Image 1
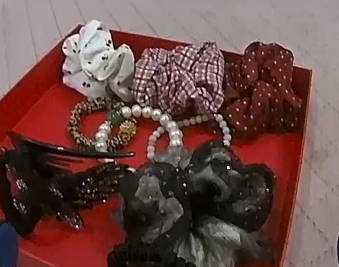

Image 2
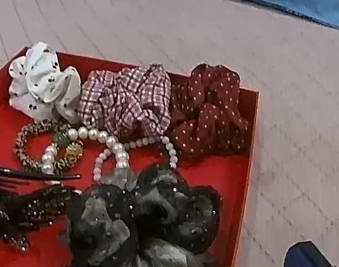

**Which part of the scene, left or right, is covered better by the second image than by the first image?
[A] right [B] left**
A

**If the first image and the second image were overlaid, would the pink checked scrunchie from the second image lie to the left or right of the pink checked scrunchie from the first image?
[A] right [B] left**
B

